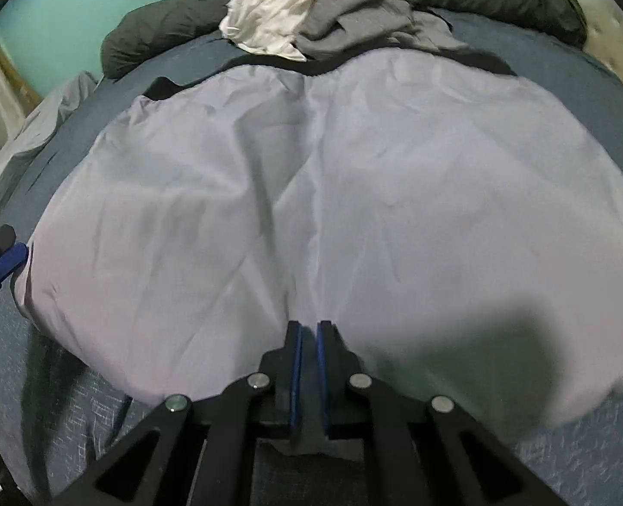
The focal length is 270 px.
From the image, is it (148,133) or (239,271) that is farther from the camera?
(148,133)

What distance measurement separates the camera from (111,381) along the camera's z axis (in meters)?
0.099

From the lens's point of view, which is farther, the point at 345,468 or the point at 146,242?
the point at 146,242

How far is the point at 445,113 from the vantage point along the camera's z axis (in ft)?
0.441

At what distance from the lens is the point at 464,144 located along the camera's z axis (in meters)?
0.118

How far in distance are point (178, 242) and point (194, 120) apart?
10.8cm

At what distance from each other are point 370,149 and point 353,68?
102 mm

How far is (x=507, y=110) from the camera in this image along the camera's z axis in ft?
0.401

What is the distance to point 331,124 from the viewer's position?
0.152m

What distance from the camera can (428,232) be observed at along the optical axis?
0.105 m

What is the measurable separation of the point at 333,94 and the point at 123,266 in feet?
0.583

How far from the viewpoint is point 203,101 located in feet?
0.602

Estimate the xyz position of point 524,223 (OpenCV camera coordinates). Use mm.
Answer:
(95, -14, 90)

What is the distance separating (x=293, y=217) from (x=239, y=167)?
44 mm

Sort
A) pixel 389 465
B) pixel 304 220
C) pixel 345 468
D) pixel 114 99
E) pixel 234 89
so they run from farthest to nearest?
pixel 114 99 → pixel 234 89 → pixel 304 220 → pixel 345 468 → pixel 389 465

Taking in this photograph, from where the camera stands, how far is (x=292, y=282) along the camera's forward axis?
0.376ft

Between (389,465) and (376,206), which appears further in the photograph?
(376,206)

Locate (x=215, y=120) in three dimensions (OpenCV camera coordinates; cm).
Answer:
(-6.7, -9.3, 16.1)

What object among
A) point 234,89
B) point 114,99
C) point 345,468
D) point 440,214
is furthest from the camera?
point 114,99

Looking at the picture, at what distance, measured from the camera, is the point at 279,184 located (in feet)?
0.446

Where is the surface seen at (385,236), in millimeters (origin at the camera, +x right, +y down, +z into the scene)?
(32, -7, 110)

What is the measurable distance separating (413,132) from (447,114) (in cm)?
3.3

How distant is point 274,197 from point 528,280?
4.88 inches
